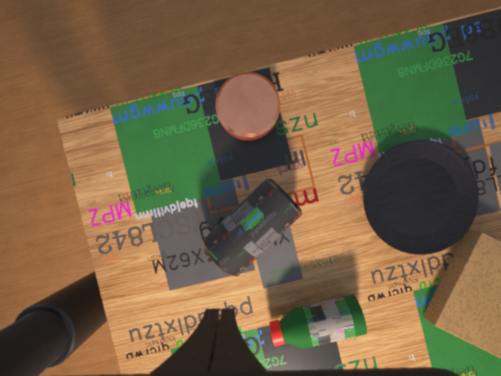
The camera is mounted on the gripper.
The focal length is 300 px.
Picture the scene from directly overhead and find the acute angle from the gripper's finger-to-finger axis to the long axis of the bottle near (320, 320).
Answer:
~13°
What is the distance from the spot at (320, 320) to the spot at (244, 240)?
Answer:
~14.3cm
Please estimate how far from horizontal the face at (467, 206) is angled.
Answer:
~20°
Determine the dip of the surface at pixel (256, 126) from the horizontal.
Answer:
~0°
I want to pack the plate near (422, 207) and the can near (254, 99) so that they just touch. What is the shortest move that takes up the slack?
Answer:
~14.5cm
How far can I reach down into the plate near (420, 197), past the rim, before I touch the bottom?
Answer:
~0.9cm
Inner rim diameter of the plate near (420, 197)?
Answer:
~15.5cm
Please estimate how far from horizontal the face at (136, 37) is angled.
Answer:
~0°
